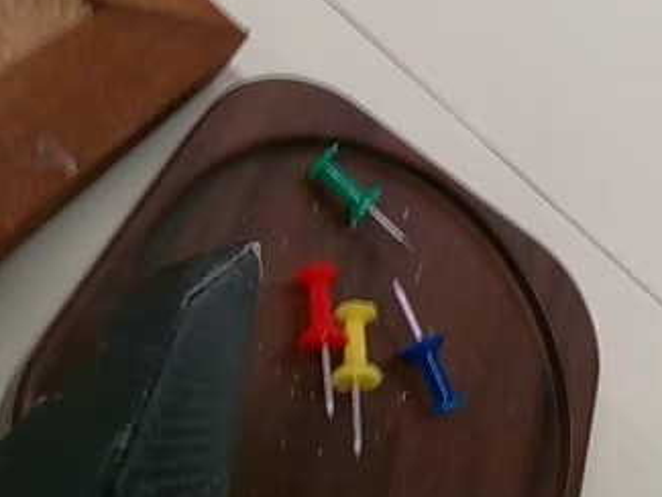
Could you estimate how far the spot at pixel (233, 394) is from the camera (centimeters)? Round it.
Around 10 centimeters
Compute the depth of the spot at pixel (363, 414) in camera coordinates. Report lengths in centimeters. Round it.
Around 15 centimeters
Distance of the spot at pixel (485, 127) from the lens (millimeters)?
Around 219 millimeters
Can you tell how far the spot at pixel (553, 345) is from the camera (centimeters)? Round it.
Around 17 centimeters
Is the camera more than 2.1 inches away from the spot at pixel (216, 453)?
Yes
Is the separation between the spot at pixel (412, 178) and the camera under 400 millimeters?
Yes
